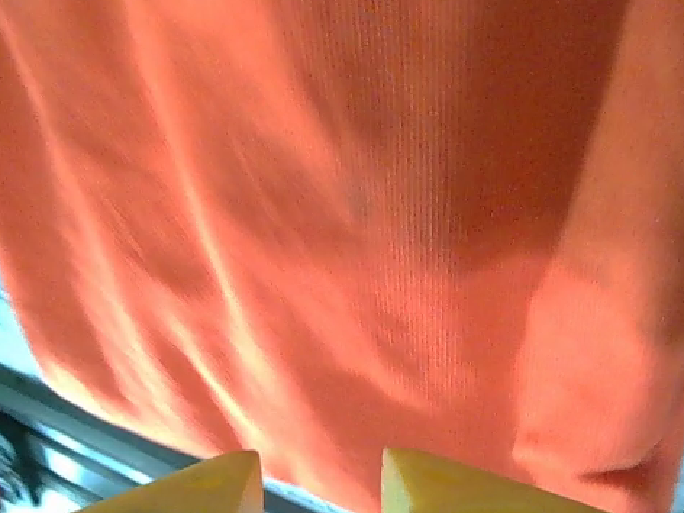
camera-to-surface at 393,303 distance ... 13.2 cm
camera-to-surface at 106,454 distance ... 27.2 cm
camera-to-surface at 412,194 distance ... 11.7 cm
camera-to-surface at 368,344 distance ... 14.0 cm
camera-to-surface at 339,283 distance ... 13.4 cm
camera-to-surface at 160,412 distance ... 19.5 cm
